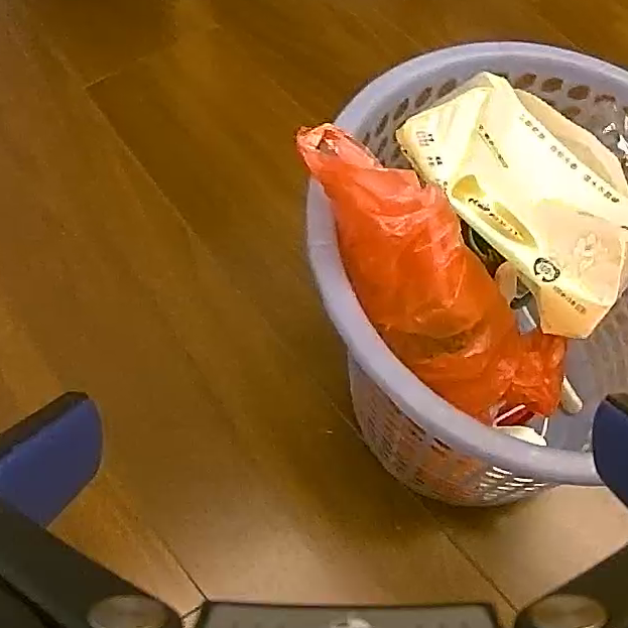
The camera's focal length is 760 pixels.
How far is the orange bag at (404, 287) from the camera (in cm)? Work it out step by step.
Physical size: about 5.1 cm
Edges: (367, 318), (463, 239)
Size in pixels = sqrt((463 - 367)^2 + (318 - 239)^2) = 124 px
Distance = focal length * physical size / size in pixels = 760 * 5.1 / 124 = 31.3 cm
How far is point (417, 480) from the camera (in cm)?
43.3
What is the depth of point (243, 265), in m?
0.55
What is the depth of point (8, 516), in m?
0.07
